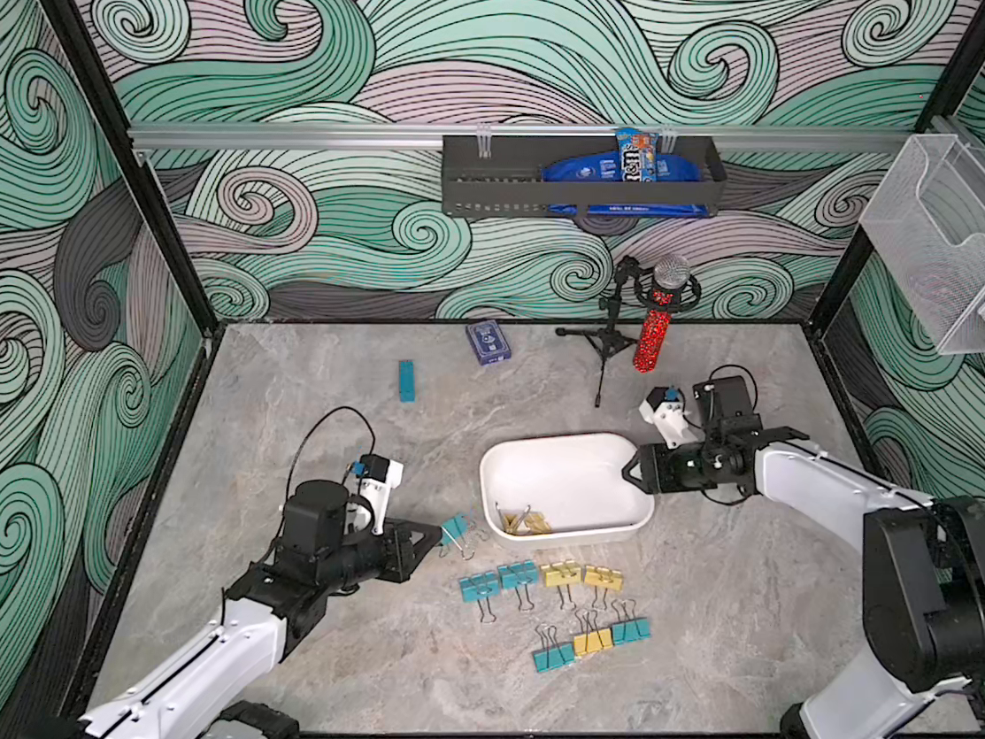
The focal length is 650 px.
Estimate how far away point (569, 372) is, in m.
1.16
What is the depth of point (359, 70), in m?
0.92
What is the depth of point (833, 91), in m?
0.94
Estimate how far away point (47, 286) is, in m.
0.83
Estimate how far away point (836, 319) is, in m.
1.23
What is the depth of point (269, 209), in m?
1.09
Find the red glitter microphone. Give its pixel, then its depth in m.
(673, 271), 0.922 m
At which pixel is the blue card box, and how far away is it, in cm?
(490, 344), 118.0 cm
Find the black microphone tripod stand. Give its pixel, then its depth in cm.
(627, 283), 102.5 cm
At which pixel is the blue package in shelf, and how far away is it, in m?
(605, 165), 0.938 m
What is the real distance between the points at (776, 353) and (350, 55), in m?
0.89
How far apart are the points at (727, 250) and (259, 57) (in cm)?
82.4
